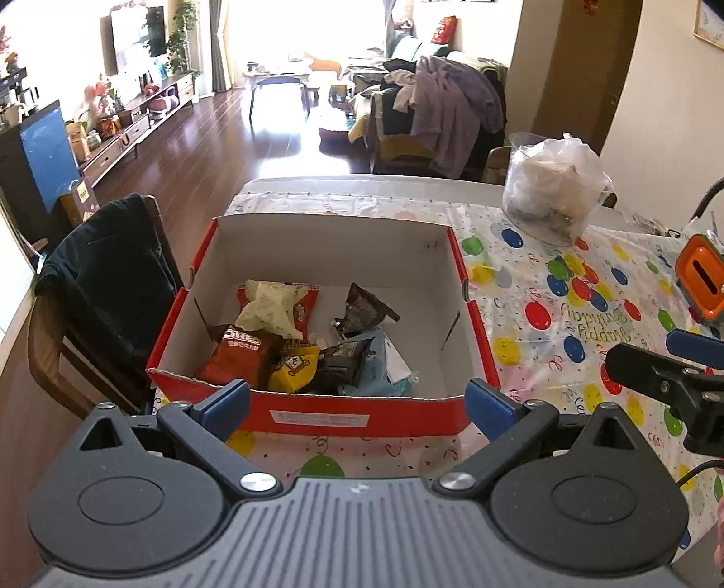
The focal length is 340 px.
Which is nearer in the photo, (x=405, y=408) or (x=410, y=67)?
(x=405, y=408)

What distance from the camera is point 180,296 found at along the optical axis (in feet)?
0.927

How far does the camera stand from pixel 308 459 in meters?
0.295

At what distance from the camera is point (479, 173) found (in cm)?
202.9

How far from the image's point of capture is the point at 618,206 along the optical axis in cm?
74.7

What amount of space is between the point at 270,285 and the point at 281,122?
3182mm

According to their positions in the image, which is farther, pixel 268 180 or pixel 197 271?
pixel 268 180

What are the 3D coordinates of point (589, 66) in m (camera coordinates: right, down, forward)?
(1.637, -1.664, 1.525)

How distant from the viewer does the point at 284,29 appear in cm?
330.5

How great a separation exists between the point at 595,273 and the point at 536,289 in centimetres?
17.5

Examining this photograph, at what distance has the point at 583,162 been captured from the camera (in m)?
0.453

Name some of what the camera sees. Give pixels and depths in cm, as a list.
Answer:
- yellow pack (294, 369): 30.3 cm
- balloon-print plastic cloth (566, 317): 44.1 cm
- red pack (305, 307): 39.4 cm
- white plastic bag (554, 190): 49.4 cm
- light blue pack (380, 371): 31.7 cm
- brown Oreo pack (238, 351): 29.1 cm

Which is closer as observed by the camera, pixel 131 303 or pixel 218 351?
pixel 218 351

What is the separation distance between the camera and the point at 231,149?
248.4 centimetres

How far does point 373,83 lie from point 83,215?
2.184m

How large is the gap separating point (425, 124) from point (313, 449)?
188.3 centimetres

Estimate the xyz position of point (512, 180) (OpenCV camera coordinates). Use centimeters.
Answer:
(29.3, -23.0, 56.7)

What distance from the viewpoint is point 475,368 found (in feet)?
0.902
